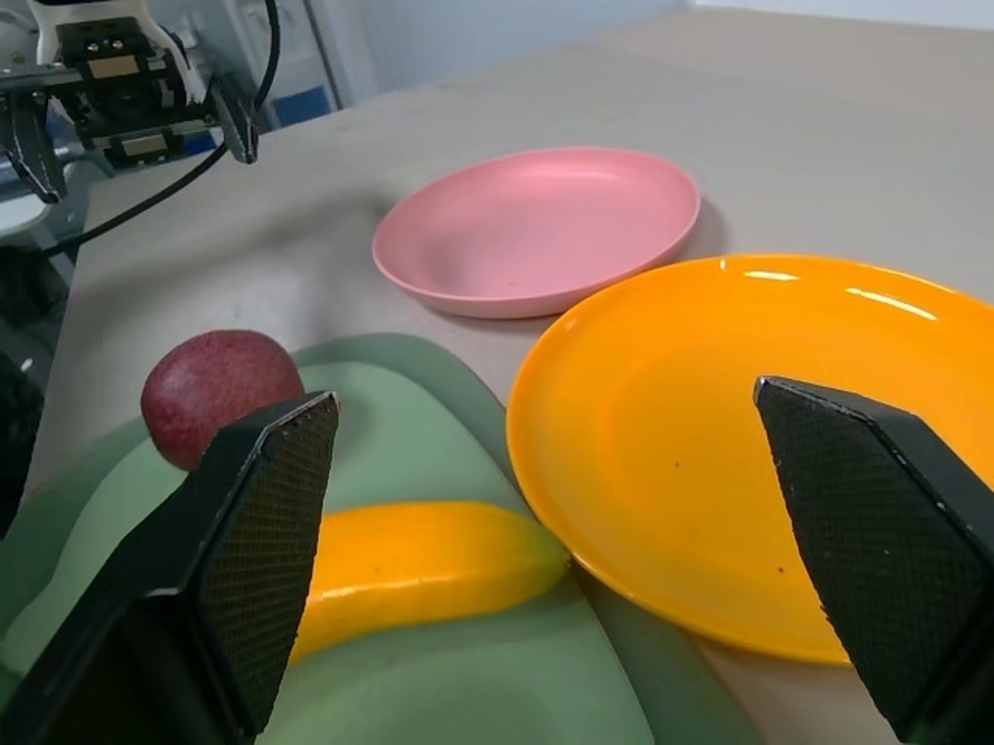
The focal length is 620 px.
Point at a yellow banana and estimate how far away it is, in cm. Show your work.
Location: (409, 562)
Endpoints: (403, 504), (432, 621)
Size in the image = sqrt((432 - 403)^2 + (621 - 504)^2) = 121 px
Actual size: about 3.6 cm
Distance from the camera = focal length * actual size / size in the image = 620 * 3.6 / 121 = 18.4 cm
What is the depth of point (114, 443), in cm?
29.2
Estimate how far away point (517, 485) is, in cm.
22.9
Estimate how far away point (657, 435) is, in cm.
23.7
